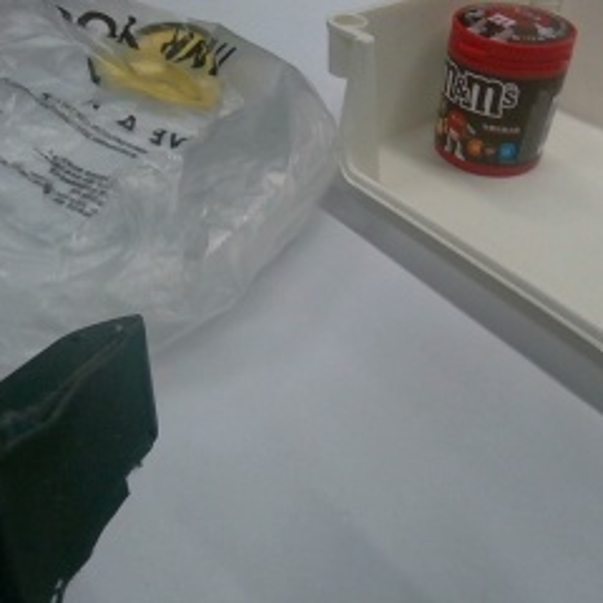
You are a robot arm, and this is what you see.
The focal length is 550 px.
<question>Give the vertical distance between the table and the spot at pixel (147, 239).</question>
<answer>Around 29 millimetres.</answer>
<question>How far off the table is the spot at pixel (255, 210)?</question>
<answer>Around 49 millimetres.</answer>
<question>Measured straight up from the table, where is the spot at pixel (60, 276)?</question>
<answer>Around 23 millimetres.</answer>
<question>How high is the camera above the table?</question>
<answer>Around 173 millimetres.</answer>
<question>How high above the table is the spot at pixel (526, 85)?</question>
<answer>Around 55 millimetres.</answer>
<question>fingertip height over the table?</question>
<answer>Around 88 millimetres.</answer>
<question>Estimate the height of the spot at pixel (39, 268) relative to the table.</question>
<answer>Around 22 millimetres.</answer>
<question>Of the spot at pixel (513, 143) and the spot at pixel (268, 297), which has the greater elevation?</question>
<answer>The spot at pixel (513, 143).</answer>
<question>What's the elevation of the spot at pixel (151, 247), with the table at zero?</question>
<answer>Around 30 millimetres.</answer>
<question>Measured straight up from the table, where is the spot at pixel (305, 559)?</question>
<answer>Around 0 millimetres.</answer>
